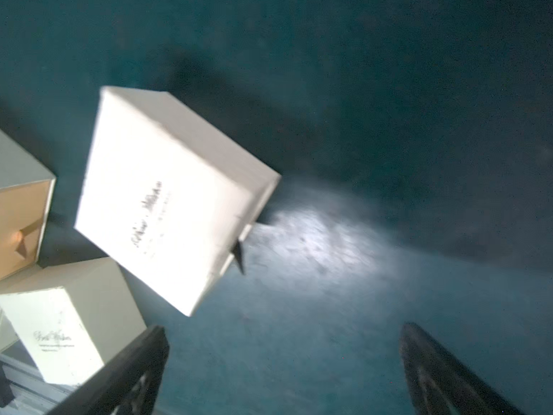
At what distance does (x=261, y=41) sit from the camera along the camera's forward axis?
0.11 meters

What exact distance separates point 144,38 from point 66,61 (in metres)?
0.06

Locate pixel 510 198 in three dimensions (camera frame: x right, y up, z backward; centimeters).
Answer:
(10.3, 0.4, -10.8)

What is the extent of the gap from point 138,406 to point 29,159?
0.582 ft

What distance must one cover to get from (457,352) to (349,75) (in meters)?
0.15

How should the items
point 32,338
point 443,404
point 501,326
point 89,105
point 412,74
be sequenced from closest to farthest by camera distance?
point 443,404 → point 412,74 → point 501,326 → point 89,105 → point 32,338

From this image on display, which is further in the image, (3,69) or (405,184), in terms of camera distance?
(3,69)

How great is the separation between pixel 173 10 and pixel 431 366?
17.7 cm

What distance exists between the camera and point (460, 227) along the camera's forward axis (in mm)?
116

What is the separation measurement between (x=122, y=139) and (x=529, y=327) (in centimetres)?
21.0

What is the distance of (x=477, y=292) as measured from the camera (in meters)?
0.12

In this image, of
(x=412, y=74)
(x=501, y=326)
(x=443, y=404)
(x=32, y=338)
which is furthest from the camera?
(x=32, y=338)

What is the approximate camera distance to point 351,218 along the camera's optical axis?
0.421ft

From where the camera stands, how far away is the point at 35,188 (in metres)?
0.16

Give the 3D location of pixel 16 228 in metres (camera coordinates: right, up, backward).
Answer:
(-0.183, -0.014, -0.166)

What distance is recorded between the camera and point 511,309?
122 mm

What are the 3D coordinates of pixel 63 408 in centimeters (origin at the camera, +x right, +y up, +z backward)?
(-5.9, -5.2, -6.6)

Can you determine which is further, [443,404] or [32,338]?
[32,338]

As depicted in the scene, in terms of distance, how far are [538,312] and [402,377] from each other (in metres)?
0.08

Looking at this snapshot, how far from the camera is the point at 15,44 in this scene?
14.8 centimetres

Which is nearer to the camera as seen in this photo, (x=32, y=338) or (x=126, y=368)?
(x=126, y=368)

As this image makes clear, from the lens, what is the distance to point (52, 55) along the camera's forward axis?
5.66 inches

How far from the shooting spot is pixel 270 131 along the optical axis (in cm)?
12.5
